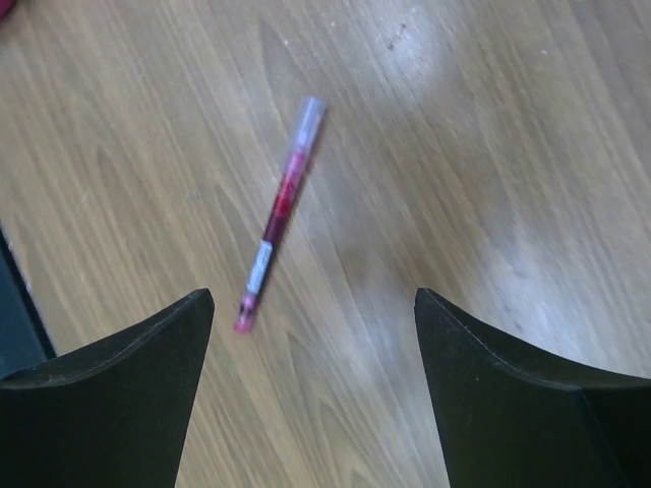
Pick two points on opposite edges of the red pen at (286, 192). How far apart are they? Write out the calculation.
Actual span: about 14.1 cm
Opposite edges: (244, 333), (316, 98)
Span in pixels = sqrt((316 - 244)^2 + (333 - 98)^2) = 246 px
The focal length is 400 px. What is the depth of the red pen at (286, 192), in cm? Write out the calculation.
Distance = focal length * actual span / span in pixels = 400 * 14.1 / 246 = 22.9 cm
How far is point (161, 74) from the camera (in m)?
0.244
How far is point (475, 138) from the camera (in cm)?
19.7
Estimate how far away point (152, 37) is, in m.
0.242
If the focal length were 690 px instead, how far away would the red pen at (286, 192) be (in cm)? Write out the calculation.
Distance = focal length * actual span / span in pixels = 690 * 14.1 / 246 = 39.5 cm
